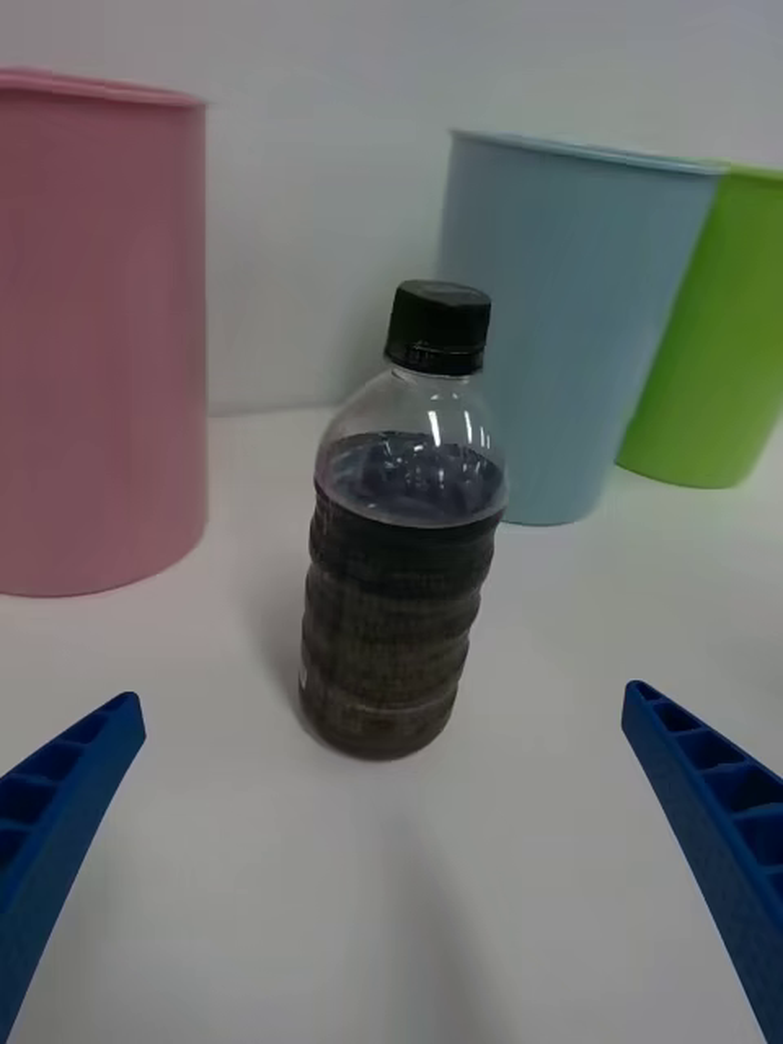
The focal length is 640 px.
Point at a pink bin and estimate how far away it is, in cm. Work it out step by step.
Position in the image: (105, 389)
Edge pixels: (102, 82), (102, 588)
Size in the image = 588 - 82 = 506 px
Actual size ≈ 22.1 cm
Depth = focal length * actual size / size in the image = 640 * 22.1 / 506 = 28.0 cm
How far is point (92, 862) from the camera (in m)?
0.217
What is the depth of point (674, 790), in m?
0.127
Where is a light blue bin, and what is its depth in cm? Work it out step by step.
Position in the image: (583, 278)
Edge pixels: (536, 523), (588, 148)
Size in the image = sqrt((588 - 536)^2 + (523 - 148)^2) = 379 px
Actual size ≈ 22.1 cm
Depth = focal length * actual size / size in the image = 640 * 22.1 / 379 = 37.3 cm
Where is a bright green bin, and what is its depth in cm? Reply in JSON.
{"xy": [716, 385], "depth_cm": 47.0}
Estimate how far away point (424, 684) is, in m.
0.244
